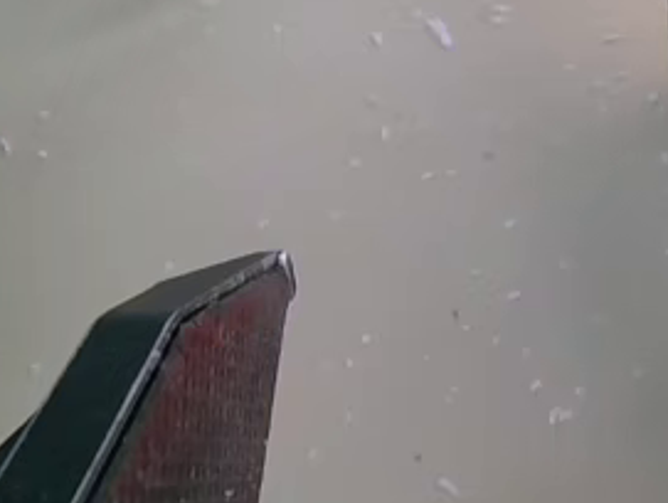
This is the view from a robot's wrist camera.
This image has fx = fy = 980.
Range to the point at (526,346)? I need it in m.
0.302 m
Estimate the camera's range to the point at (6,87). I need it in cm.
42.7 cm
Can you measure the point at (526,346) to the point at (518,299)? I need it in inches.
0.7 in
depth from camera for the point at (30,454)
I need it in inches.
2.7 in
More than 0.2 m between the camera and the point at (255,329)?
No
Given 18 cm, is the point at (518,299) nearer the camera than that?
No
